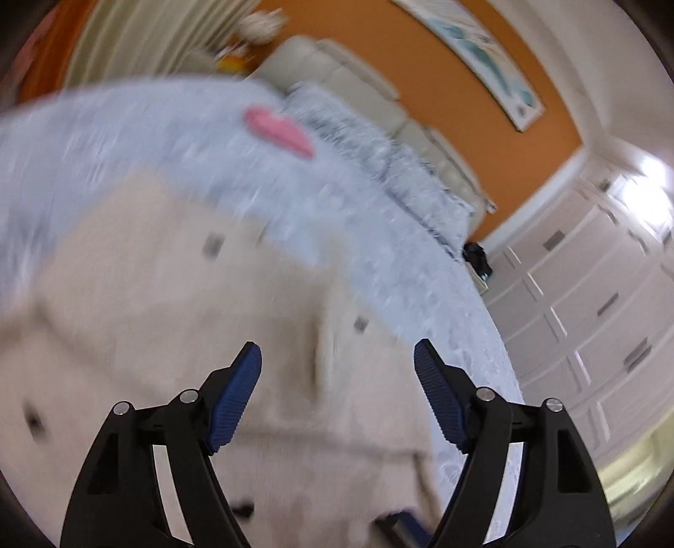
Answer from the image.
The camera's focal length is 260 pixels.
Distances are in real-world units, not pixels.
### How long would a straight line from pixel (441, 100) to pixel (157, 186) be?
1.768 m

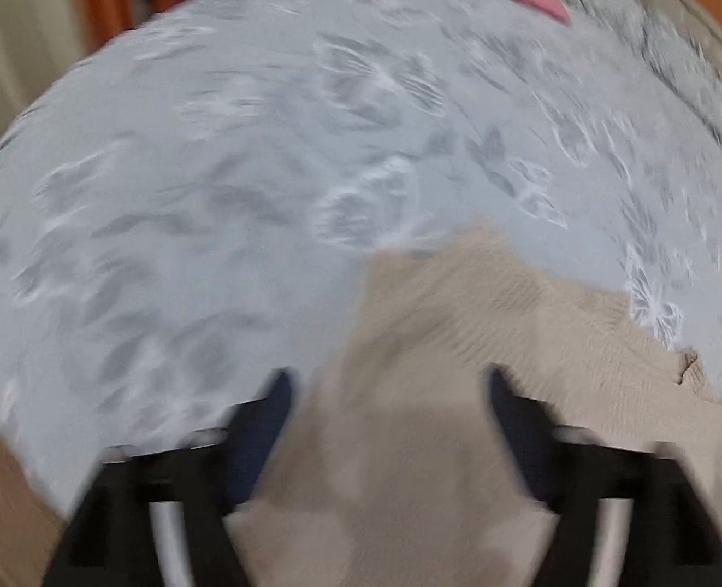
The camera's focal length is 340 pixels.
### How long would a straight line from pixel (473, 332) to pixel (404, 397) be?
0.056 m

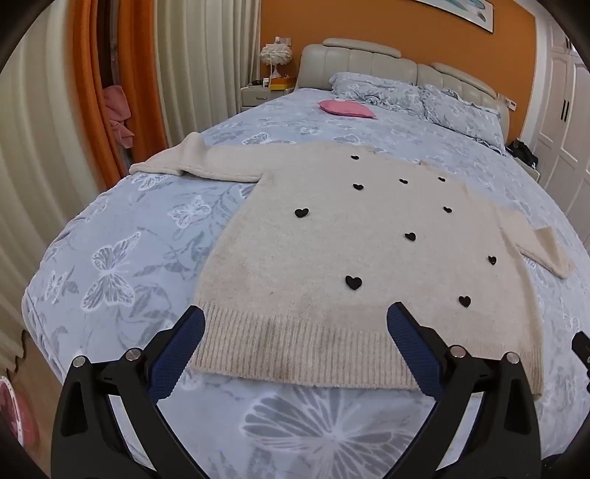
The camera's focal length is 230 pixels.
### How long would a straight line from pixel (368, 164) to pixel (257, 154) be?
0.259 m

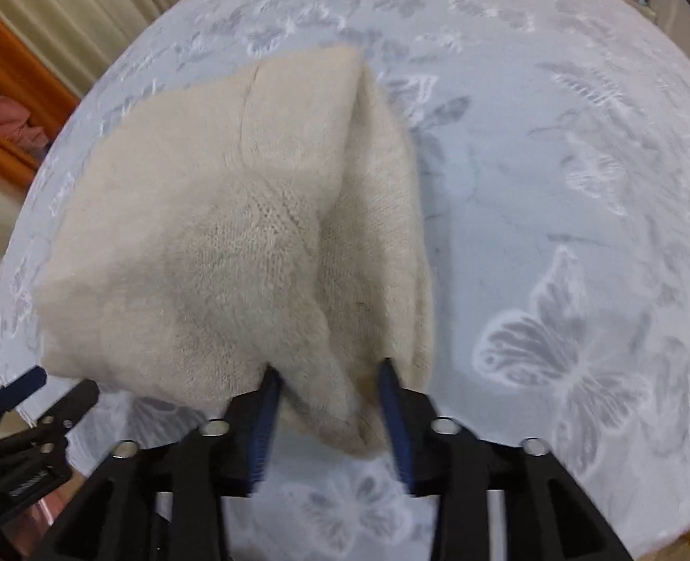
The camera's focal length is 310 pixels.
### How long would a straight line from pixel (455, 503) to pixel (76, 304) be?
0.176 m

